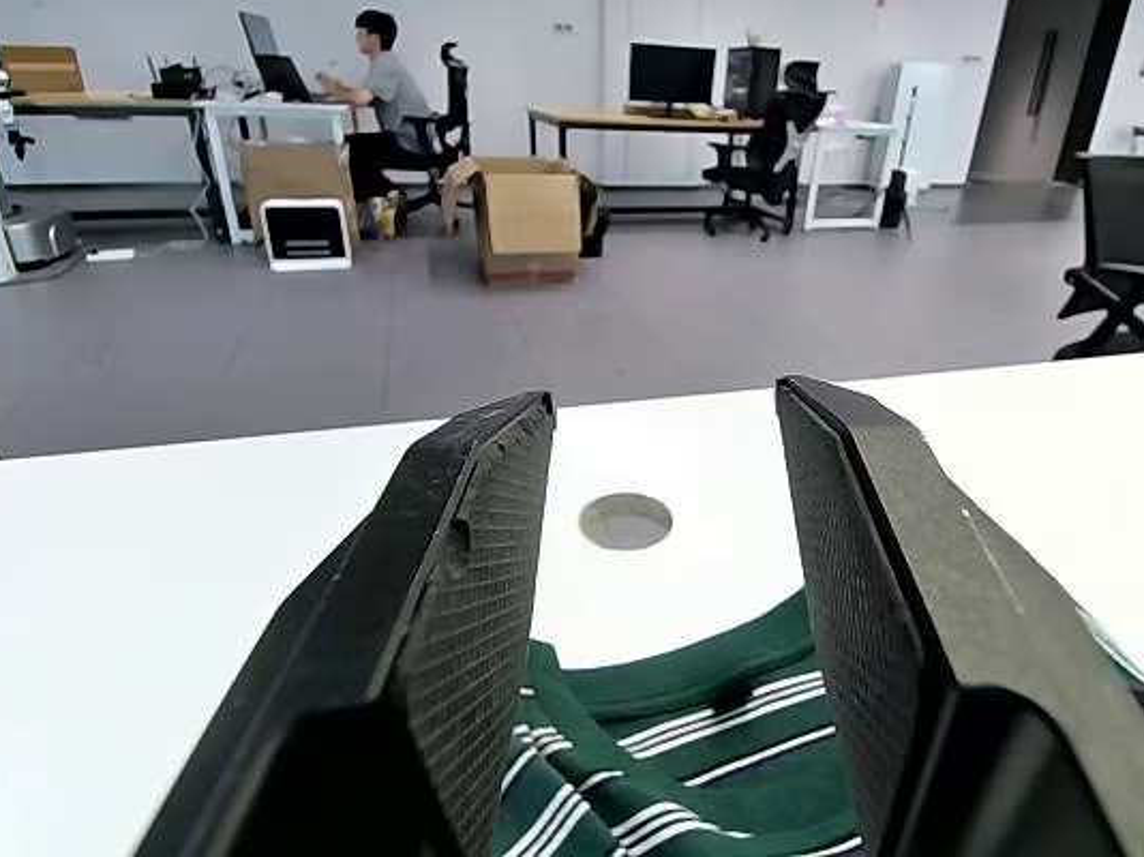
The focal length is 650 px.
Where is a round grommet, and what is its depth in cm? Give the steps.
Position in the image: (622, 519)
Endpoints: (579, 521), (671, 521)
Size in pixels = 671 - 579 = 92 px
Actual size ≈ 5.4 cm
Depth = focal length * actual size / size in pixels = 650 * 5.4 / 92 = 38.2 cm
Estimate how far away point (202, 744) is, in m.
0.05
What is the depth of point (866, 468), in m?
0.07
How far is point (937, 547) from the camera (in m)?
0.06
